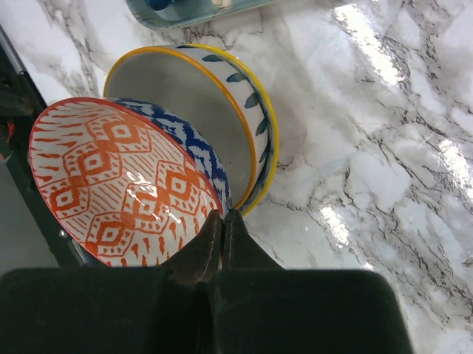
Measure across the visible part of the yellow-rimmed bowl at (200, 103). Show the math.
Actual size ≈ 9.3 cm
Edge pixels: (133, 50), (265, 163)
Apparent size = sqrt((265 - 133)^2 + (163 - 50)^2) = 174 px
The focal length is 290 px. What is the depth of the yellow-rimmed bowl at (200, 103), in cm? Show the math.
Distance from the camera = focal length * actual size / apparent size = 290 * 9.3 / 174 = 15.5 cm
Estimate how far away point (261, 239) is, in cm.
24.6
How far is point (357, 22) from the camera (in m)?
0.184
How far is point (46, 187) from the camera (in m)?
0.161
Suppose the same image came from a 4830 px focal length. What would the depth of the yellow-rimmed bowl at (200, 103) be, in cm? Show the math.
Distance from the camera = focal length * actual size / apparent size = 4830 * 9.3 / 174 = 258.2 cm
